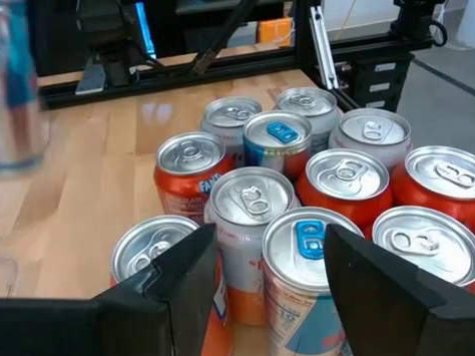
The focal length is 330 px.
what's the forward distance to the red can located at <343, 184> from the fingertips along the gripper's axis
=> 108mm.
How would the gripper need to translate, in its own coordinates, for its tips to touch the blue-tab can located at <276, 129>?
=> Right: 23mm; up: 9mm; forward: 149mm.
